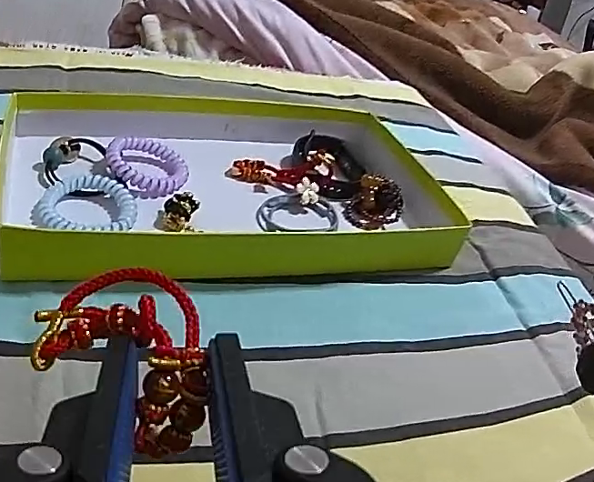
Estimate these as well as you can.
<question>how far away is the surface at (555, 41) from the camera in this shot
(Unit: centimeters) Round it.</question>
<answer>about 162 cm</answer>
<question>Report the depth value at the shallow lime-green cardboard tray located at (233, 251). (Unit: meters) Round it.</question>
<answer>about 0.28 m</answer>
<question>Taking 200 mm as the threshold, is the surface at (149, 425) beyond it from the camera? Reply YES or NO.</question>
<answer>NO</answer>
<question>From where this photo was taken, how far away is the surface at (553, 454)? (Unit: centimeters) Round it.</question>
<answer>about 26 cm</answer>
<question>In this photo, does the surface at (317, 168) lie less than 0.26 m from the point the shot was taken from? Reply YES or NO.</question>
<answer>NO</answer>
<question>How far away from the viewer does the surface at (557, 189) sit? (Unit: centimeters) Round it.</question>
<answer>about 60 cm</answer>
